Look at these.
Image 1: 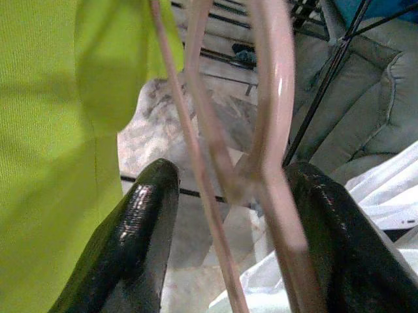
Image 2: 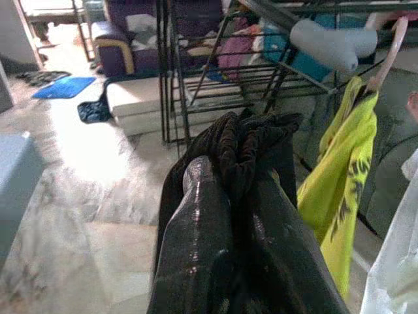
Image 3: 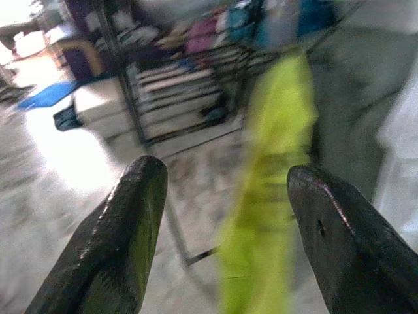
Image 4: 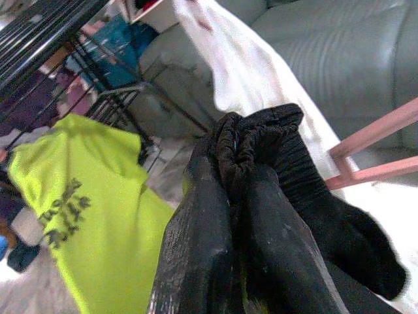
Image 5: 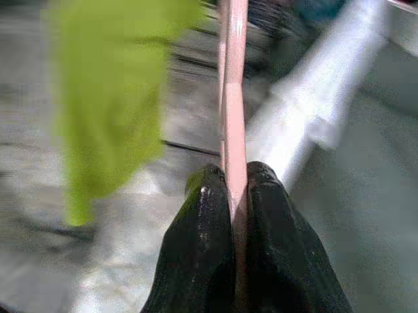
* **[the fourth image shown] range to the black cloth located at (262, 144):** 92 mm
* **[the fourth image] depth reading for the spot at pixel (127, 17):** 1066 mm
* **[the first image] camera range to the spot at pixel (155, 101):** 1035 mm
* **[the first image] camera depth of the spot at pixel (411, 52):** 563 mm
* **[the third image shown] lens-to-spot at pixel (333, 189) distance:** 72 mm
